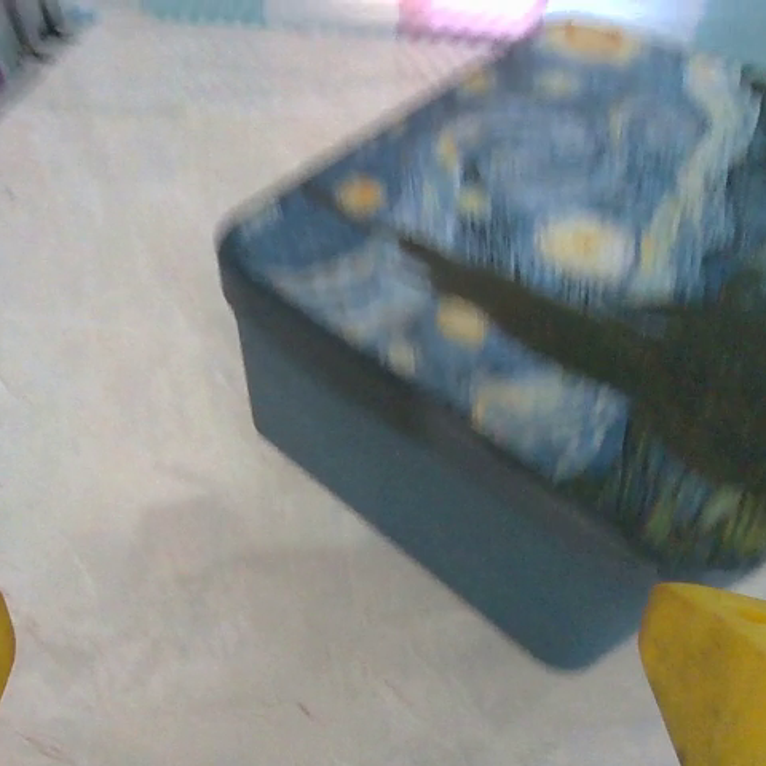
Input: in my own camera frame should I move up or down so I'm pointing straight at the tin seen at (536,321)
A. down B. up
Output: B. up
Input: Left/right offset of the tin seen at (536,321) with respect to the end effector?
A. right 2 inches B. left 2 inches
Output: A. right 2 inches
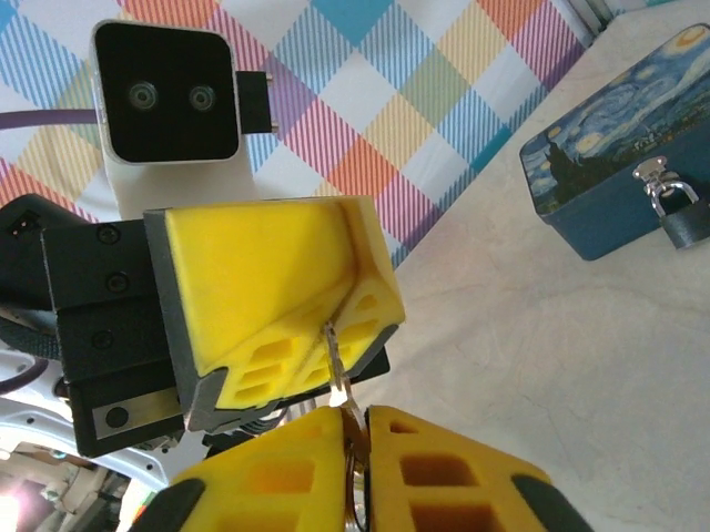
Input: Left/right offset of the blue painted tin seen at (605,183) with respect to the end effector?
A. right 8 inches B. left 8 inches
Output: A. right 8 inches
